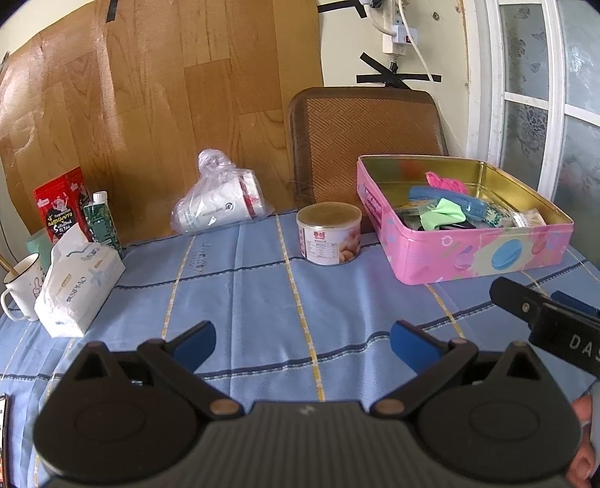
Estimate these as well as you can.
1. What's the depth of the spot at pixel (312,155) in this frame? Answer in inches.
19.9
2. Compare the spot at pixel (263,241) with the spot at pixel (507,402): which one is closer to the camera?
spot at pixel (507,402)
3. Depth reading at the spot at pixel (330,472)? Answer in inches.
1.5
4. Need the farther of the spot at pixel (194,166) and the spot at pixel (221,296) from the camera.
spot at pixel (194,166)
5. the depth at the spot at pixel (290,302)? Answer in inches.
11.5
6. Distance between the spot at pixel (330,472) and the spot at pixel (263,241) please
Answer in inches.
15.4
